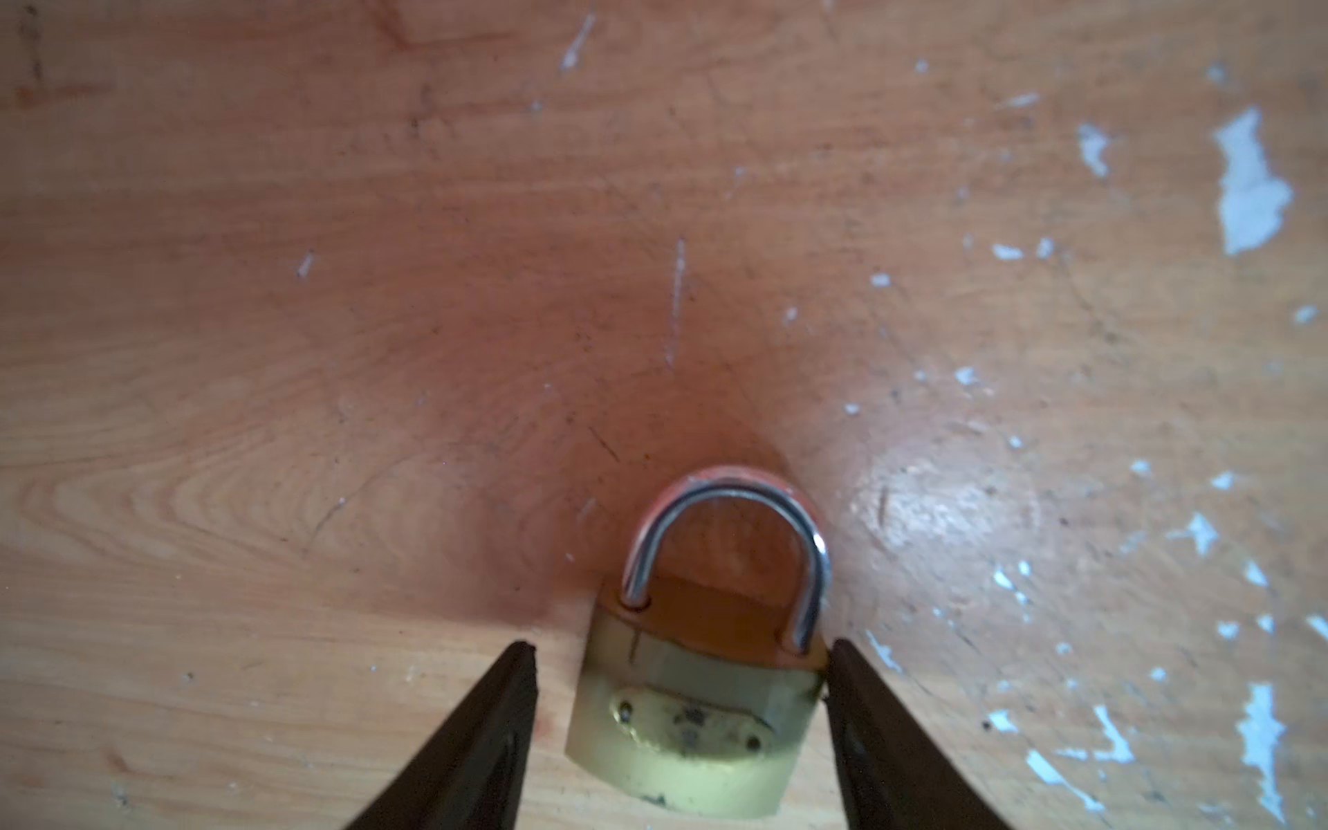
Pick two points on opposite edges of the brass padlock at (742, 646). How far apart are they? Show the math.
Real span ≈ 4.7 cm
Endpoints: (594, 609), (825, 667)
Span in pixels = √((825 − 594)² + (667 − 609)²) = 238 px
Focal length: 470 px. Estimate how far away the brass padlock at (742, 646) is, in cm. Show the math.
Distance = focal length × real span / span in pixels = 470 × 4.7 / 238 = 9.3 cm
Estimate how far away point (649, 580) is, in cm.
9.4
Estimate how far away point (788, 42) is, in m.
0.075
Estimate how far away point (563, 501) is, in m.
0.101
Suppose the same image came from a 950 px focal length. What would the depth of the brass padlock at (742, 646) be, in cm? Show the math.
Distance = focal length × real span / span in pixels = 950 × 4.7 / 238 = 18.8 cm
